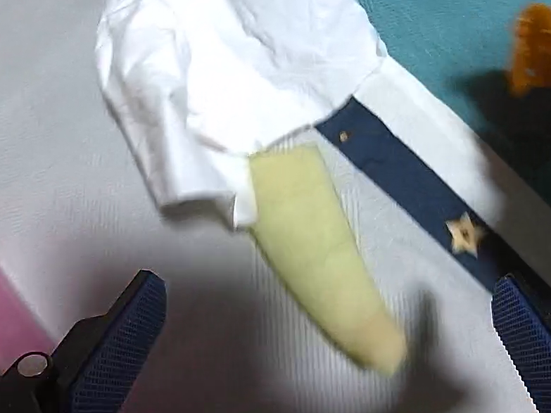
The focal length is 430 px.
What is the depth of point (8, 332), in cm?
10.6
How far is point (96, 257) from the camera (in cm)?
14.5
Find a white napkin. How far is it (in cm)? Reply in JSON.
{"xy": [233, 14], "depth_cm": 17.4}
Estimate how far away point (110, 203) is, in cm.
15.1
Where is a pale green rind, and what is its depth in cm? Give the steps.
Location: (319, 246)
Opposite edges: (265, 150), (367, 369)
Span in the image = sqrt((367 - 265)**2 + (369 - 150)**2) = 242 px
Physical span ~ 8.5 cm
Depth = focal length * physical span / span in the image = 430 * 8.5 / 242 = 15.1 cm
